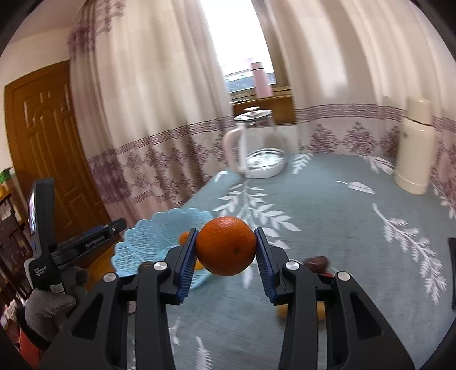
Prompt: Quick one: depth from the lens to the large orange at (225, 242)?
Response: 10 cm

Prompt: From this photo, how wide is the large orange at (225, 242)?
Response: 4 cm

